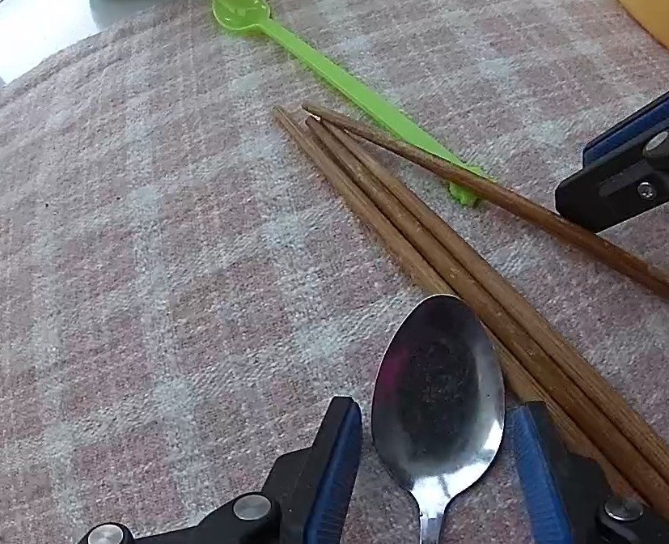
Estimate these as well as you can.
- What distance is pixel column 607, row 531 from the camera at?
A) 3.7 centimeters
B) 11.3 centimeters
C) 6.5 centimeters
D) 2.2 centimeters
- C) 6.5 centimeters
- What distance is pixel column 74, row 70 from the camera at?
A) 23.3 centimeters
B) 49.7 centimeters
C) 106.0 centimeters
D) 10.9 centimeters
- A) 23.3 centimeters
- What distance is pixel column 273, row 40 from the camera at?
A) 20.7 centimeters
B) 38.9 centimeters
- A) 20.7 centimeters
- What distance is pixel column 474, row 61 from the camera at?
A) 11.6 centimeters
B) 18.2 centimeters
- B) 18.2 centimeters
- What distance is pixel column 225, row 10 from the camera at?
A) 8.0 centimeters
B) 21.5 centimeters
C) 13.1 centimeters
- B) 21.5 centimeters
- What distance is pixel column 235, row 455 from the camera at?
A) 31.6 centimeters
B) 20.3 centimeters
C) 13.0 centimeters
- C) 13.0 centimeters
